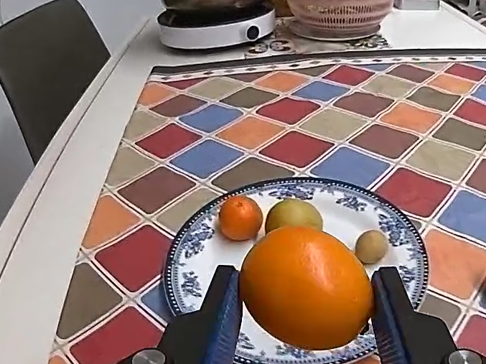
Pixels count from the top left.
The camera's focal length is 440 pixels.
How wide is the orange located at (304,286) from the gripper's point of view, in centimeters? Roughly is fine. roughly 4 cm
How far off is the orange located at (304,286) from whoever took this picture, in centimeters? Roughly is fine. roughly 11 cm
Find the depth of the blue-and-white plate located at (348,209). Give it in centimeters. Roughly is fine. roughly 42 cm
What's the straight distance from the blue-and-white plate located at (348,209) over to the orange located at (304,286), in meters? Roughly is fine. roughly 0.31 m
